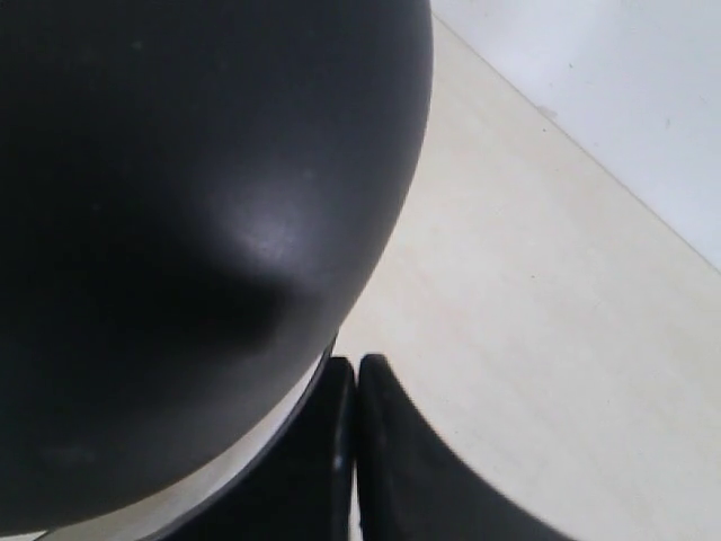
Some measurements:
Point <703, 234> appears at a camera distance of 555 millimetres.
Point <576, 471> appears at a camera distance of 470 millimetres.
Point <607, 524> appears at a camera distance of 458 millimetres.
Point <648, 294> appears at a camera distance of 546 millimetres.
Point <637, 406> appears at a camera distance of 501 millimetres.
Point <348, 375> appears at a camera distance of 104 millimetres.
